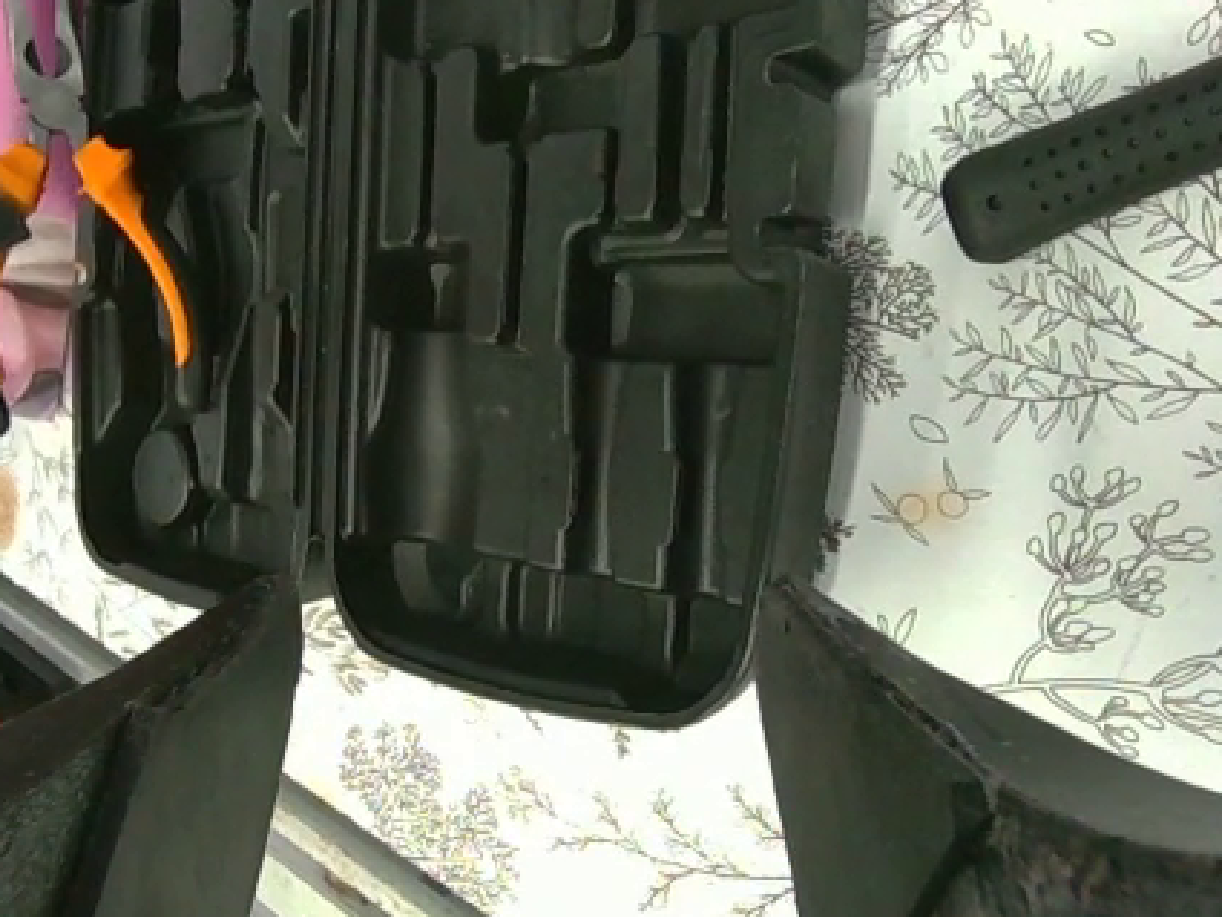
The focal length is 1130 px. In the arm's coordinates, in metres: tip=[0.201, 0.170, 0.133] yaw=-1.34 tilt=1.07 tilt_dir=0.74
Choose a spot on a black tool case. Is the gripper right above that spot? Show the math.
Black tool case: at (467, 76)
Where the gripper would land: (921, 540)
Offset right in the image: about -0.110 m
Offset up in the image: about 0.118 m
Image right, in the arm's axes = (cos(yaw), sin(yaw)) = (cos(-1.34), sin(-1.34)) = (0.229, -0.973)
Image up, in the arm's axes = (-sin(yaw), cos(yaw)) = (0.973, 0.229)
Move = offset right * image right + offset up * image up = -0.110 * (0.229, -0.973) + 0.118 * (0.973, 0.229) = (0.090, 0.134) m
New position = tip + move = (0.201, 0.170) + (0.090, 0.134) = (0.291, 0.304) m
Length of the move = sqrt(0.090^2 + 0.134^2) = 0.161 m
Lined up (within 0.02 m)? 0.161 >= 0.02, so no
